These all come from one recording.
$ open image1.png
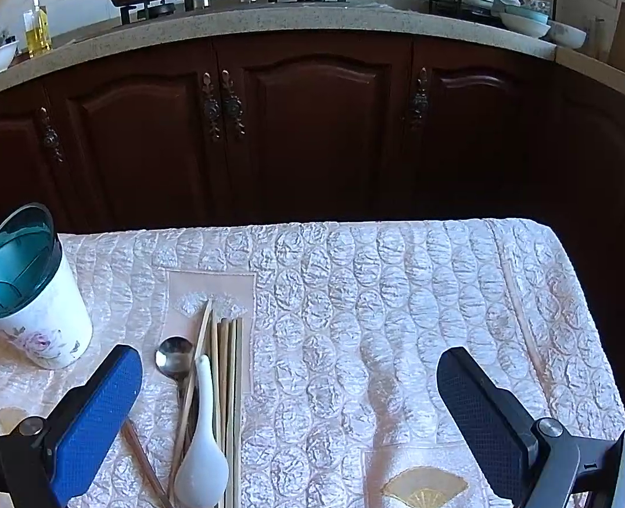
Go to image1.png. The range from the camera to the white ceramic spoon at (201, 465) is 0.224 m.
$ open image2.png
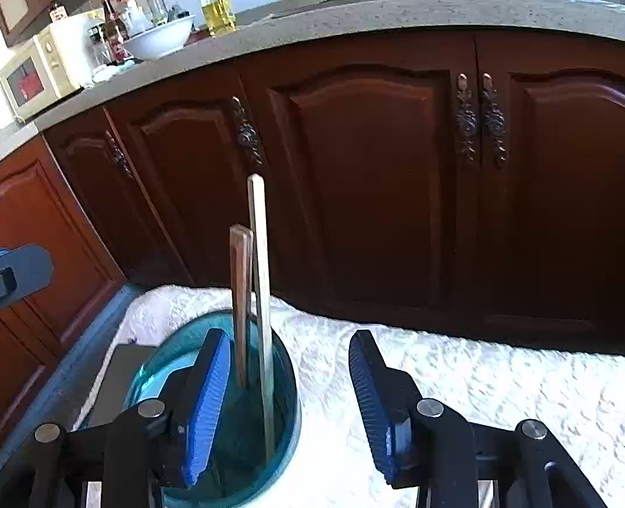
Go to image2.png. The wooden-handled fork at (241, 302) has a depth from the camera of 0.185 m.
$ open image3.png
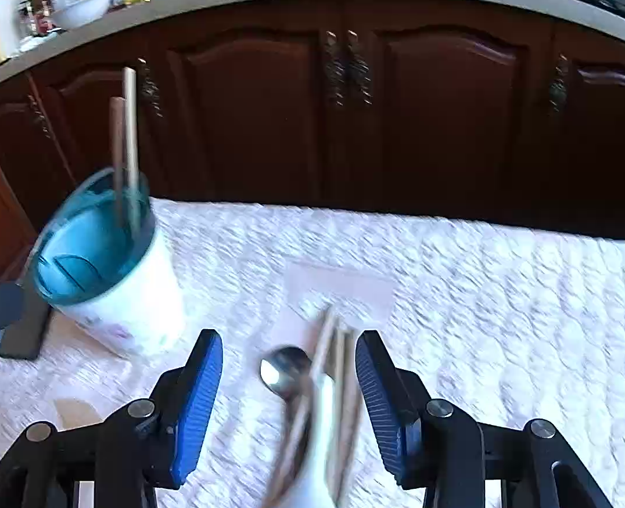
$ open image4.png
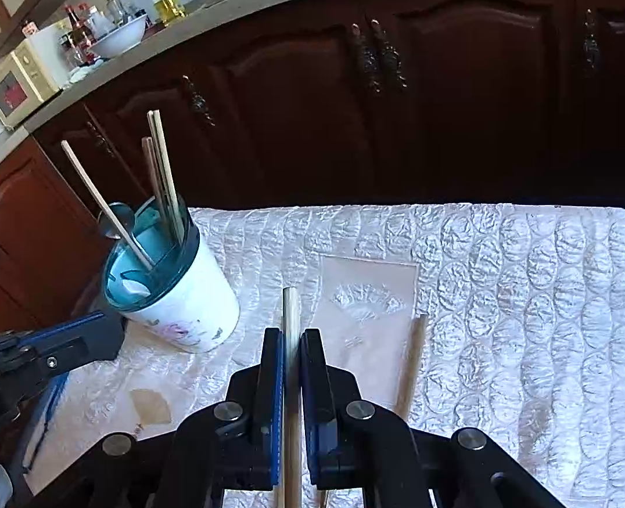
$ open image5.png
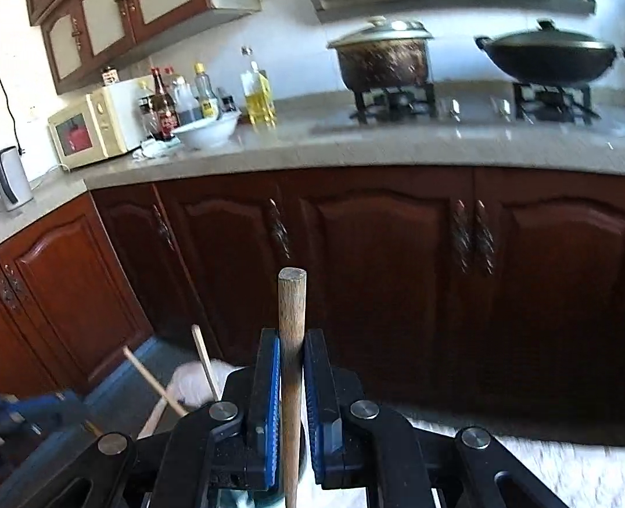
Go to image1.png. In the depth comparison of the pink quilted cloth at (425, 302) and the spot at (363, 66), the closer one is the pink quilted cloth at (425, 302).
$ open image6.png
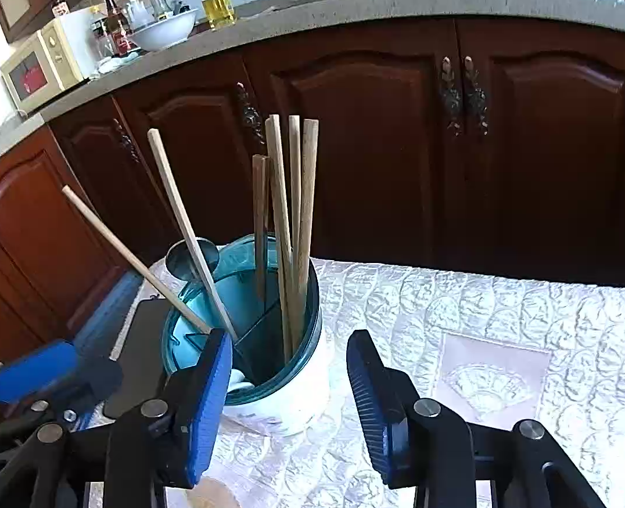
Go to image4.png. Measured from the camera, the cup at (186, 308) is 0.312 m away.
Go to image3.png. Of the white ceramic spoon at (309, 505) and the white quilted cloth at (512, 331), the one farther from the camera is the white quilted cloth.
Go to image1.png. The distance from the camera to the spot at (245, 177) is 0.790 m.
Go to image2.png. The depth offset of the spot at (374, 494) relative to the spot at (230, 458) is 0.041 m.
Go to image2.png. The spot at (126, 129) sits 0.743 m from the camera.
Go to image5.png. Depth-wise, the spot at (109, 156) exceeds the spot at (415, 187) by 0.586 m.
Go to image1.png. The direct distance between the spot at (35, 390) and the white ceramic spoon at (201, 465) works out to 0.216 m.
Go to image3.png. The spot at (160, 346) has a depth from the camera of 0.298 m.
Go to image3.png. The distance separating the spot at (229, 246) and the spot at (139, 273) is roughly 0.120 m.
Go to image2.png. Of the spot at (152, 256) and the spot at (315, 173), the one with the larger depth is the spot at (152, 256).
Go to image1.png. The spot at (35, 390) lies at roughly 0.275 m from the camera.
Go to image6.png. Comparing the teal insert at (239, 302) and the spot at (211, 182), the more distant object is the spot at (211, 182).
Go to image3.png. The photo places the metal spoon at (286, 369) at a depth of 0.271 m.
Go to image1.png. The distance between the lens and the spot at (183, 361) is 0.311 m.
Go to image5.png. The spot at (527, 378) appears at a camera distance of 0.725 m.
